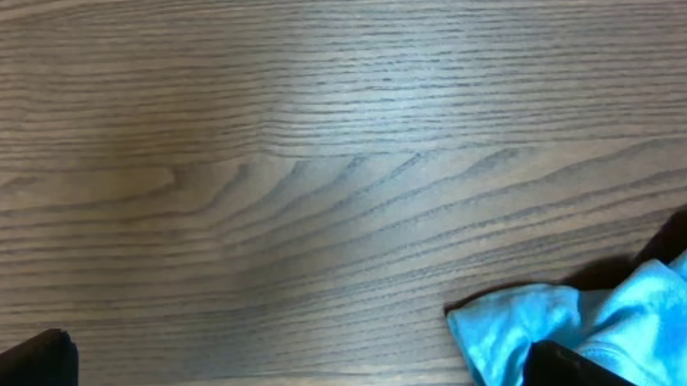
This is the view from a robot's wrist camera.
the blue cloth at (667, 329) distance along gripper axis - 4.1in
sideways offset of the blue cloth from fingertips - 7.1in right
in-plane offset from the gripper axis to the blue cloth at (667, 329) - 7.1in right, 3.5in down
